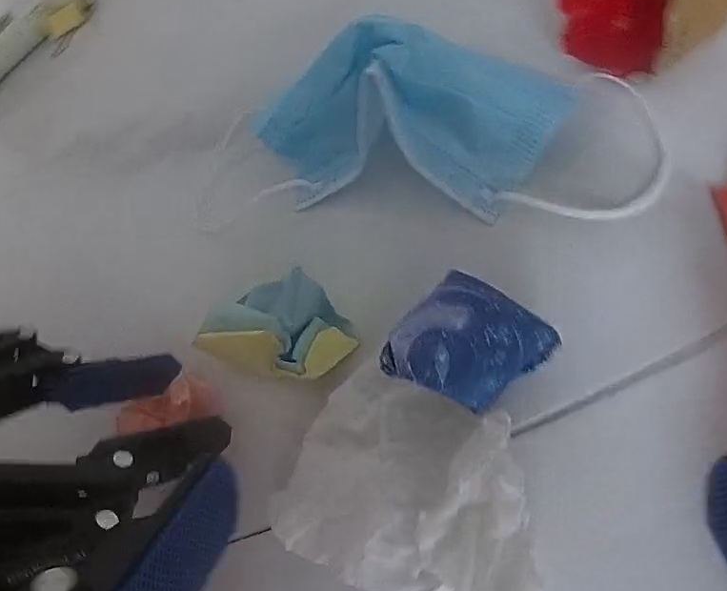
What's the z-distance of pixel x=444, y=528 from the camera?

6.3 in.

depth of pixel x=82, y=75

17.3 in.

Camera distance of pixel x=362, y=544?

6.9 in.

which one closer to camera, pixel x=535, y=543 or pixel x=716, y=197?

Pixel x=535, y=543.

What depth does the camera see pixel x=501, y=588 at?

5.8 in.

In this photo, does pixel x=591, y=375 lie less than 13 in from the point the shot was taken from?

Yes.

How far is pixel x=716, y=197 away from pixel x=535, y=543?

5.6 in.

